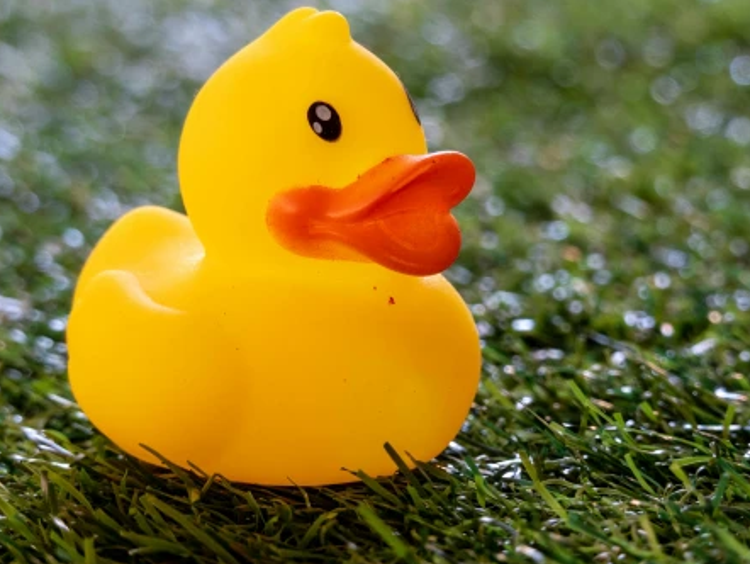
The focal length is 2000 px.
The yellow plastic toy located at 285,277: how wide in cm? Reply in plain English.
A gripper closing on the yellow plastic toy located at 285,277 needs an opening of about 5.0 cm.

